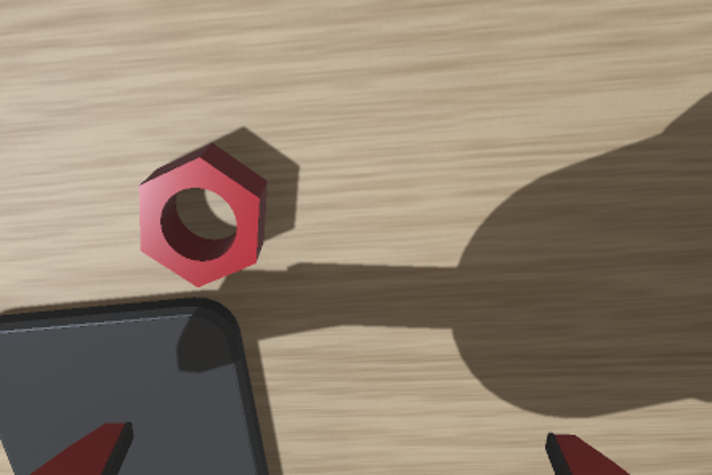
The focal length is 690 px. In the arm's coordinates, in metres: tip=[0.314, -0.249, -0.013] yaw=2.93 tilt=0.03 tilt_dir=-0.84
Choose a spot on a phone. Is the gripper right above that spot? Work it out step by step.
Phone: at (175, 469)
Where the gripper would land: (341, 369)
Gap right in the image ≈ -0.043 m
Gap up in the image ≈ -0.028 m
Image right, in the arm's axes = (cos(yaw), sin(yaw)) = (cos(2.93), sin(2.93)) = (-0.978, 0.210)
Image up, in the arm's axes = (-sin(yaw), cos(yaw)) = (-0.210, -0.978)
Move = gap right × image right + gap up × image up = -0.043 × (-0.978, 0.210) + (-0.028) × (-0.210, -0.978) = (0.048, 0.018) m
New position = tip + move = (0.314, -0.249) + (0.048, 0.018) = (0.362, -0.231) m
Distance to move = √(0.048² + 0.018²) = 0.051 m
Lined up (within 0.02 m)? 0.051 ≥ 0.02, so no
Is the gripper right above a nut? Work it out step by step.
Nut: at (186, 244)
Where the gripper would land: (341, 369)
Gap right in the image ≈ -0.035 m
Gap up in the image ≈ 0.036 m
Image right, in the arm's axes = (cos(yaw), sin(yaw)) = (cos(2.93), sin(2.93)) = (-0.978, 0.210)
Image up, in the arm's axes = (-sin(yaw), cos(yaw)) = (-0.210, -0.978)
Move = gap right × image right + gap up × image up = -0.035 × (-0.978, 0.210) + 0.036 × (-0.210, -0.978) = (0.027, -0.043) m
New position = tip + move = (0.314, -0.249) + (0.027, -0.043) = (0.341, -0.292) m
Distance to move = √(0.027² + (-0.043)²) = 0.051 m
Lined up (within 0.02 m)? 0.051 ≥ 0.02, so no
